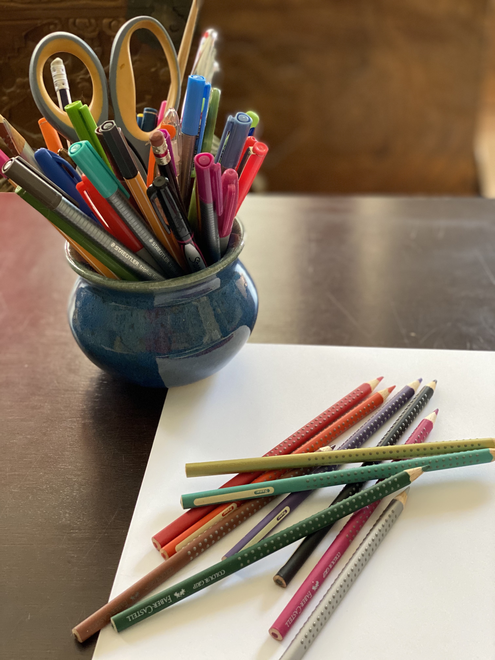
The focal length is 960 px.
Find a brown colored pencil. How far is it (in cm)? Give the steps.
Location: (165, 570)
Endpoints: (74, 635), (272, 497)
Apparent size = √((272 - 74)² + (635 - 497)²) = 241 px
Real size ≈ 11.7 cm
Depth = focal length × real size / apparent size = 960 × 11.7 / 241 = 46.6 cm
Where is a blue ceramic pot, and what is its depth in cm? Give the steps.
Location: (165, 319)
Endpoints: (72, 331), (257, 309)
Apparent size = √((257 - 72)² + (331 - 309)²) = 186 px
Real size ≈ 10.5 cm
Depth = focal length × real size / apparent size = 960 × 10.5 / 186 = 54.2 cm
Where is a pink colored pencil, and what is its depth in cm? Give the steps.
Location: (336, 550)
Endpoints: (274, 637), (437, 408)
Apparent size = √((437 - 274)² + (637 - 408)²) = 281 px
Real size ≈ 13.6 cm
Depth = focal length × real size / apparent size = 960 × 13.6 / 281 = 46.5 cm
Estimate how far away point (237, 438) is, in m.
0.549
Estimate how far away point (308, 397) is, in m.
0.579
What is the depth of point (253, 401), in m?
0.578
